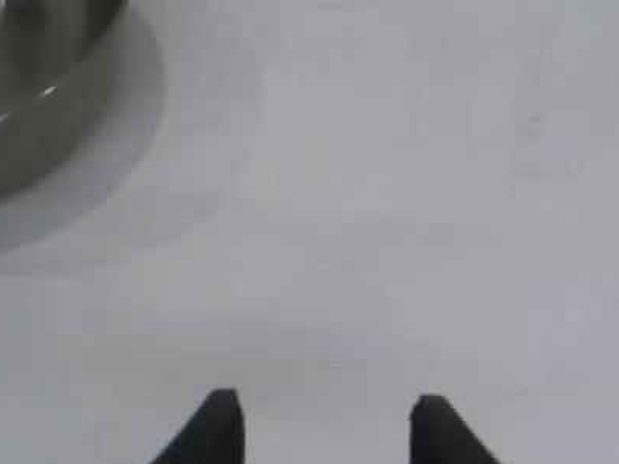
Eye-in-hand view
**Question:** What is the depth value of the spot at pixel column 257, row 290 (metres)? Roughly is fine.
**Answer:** The camera is 0.32 metres from the spot at pixel column 257, row 290.

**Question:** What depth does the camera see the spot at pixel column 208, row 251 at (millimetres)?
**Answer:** Maybe 335 millimetres.

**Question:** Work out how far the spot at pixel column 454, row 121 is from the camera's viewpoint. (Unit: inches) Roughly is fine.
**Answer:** Approximately 15 inches.

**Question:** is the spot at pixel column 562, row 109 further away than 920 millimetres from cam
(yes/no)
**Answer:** no

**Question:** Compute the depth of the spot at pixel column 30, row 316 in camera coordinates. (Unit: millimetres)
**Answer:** The camera is 320 millimetres from the spot at pixel column 30, row 316.

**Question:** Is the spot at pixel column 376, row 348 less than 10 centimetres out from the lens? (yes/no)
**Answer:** no

